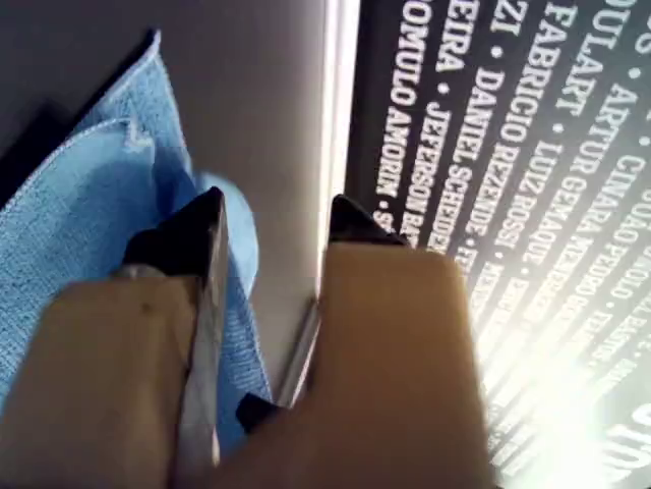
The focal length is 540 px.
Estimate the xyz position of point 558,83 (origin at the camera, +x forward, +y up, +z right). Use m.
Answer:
(0.543, 0.173, 0.262)

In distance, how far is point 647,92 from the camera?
1.717ft

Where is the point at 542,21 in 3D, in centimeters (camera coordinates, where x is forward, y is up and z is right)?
(49.9, 21.7, 22.6)

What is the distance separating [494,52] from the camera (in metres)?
0.536

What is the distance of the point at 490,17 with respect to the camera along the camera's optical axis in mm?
510

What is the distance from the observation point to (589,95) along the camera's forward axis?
54.3cm

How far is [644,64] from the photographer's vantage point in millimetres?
504

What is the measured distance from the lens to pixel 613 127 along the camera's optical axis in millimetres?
564

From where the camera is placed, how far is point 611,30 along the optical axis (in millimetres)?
488

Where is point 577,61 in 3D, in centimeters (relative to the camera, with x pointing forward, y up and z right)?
(51.9, 18.7, 26.9)

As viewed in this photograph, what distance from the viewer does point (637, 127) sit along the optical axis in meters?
0.556

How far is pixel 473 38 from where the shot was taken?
532 mm
